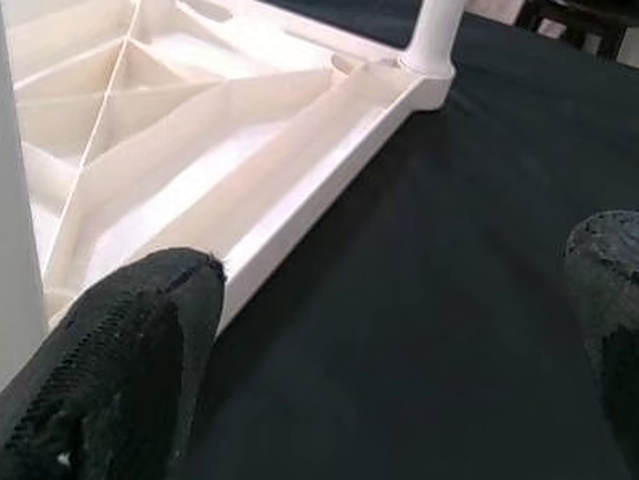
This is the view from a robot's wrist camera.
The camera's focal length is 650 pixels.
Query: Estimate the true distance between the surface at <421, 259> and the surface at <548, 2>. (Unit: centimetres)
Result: 79.3 centimetres
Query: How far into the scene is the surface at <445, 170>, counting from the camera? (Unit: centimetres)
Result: 52.0 centimetres
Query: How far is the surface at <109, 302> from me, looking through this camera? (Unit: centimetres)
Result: 7.8 centimetres
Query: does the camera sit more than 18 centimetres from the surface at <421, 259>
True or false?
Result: True
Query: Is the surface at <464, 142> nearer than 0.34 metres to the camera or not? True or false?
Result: False
